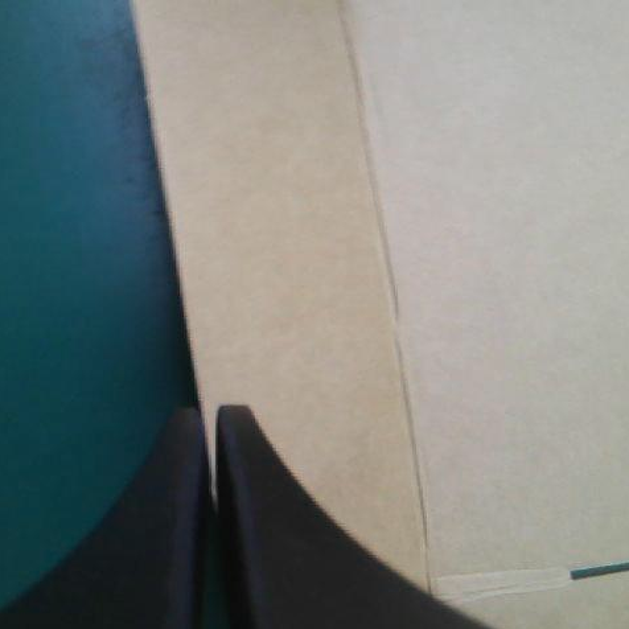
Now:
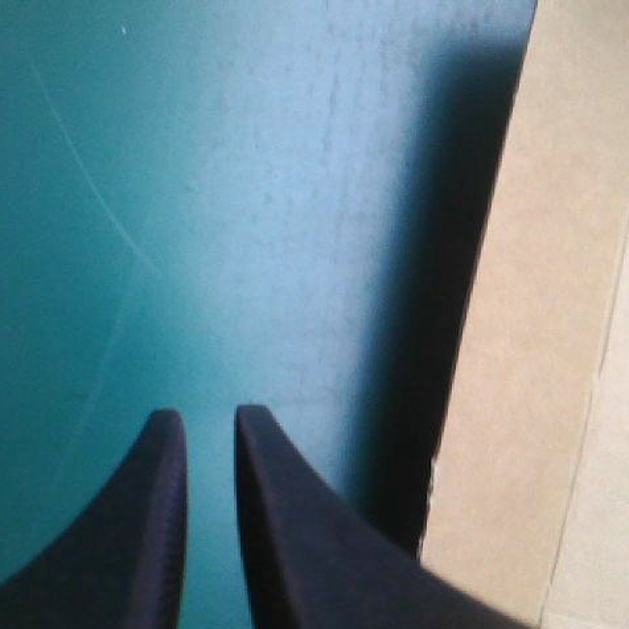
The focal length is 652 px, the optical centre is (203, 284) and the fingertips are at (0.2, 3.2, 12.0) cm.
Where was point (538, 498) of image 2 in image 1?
[369, 472]
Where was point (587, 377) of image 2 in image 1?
[383, 327]
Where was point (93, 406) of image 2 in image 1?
out of view
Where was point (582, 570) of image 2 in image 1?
[454, 523]
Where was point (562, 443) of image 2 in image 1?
[378, 404]
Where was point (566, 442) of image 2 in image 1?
[383, 400]
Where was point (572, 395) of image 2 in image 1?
[371, 353]
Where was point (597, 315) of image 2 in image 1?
[370, 261]
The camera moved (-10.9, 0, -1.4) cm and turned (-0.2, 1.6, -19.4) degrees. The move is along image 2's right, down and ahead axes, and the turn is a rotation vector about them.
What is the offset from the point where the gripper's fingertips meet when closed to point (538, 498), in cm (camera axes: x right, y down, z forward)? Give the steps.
Match in image 1: (369, 472)
Lens distortion: small
With the camera's turn undone = (369, 472) rotated by (0.2, -1.6, 19.4) degrees = (279, 510)
Disparity in x = 279 - 538 = -259 px
Pixels from centre = 279 - 203 = 76 px
Depth = (focal length * move right - pixels from centre * move ahead) / disparity = (652 * (-10.9) - 76 * (-1.4)) / (-259) = (-7106.8 - (-106.4)) / (-259) = -7000.4 / (-259) = 27.0 cm
Right of the camera ~ 13.7 cm
Down from the camera ~ 8.8 cm
From the fingertips = (right, down, depth) - fingertips = (13.7, 8.8, 27.0) - (0.2, 3.2, 12.0) = (13.5, 5.6, 15.0) cm
Would closing now pinch that exact spot? no
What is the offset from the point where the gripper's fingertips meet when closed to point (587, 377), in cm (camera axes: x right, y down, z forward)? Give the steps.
Match in image 1: (383, 327)
Lens distortion: small
With the camera's turn undone = (383, 327) rotated by (0.2, -1.6, 19.4) degrees = (340, 378)
Disparity in x = 340 - 587 = -247 px
Pixels from centre = 340 - 203 = 137 px
Depth = (focal length * move right - pixels from centre * move ahead) / disparity = (652 * (-10.9) - 137 * (-1.4)) / (-247) = (-7106.8 - (-191.8)) / (-247) = -6915 / (-247) = 28.0 cm
Right of the camera ~ 16.3 cm
Down from the camera ~ 3.9 cm
From the fingertips = (right, down, depth) - fingertips = (16.3, 3.9, 28.0) - (0.2, 3.2, 12.0) = (16.1, 0.7, 16.0) cm
Would closing now pinch that exact spot? no
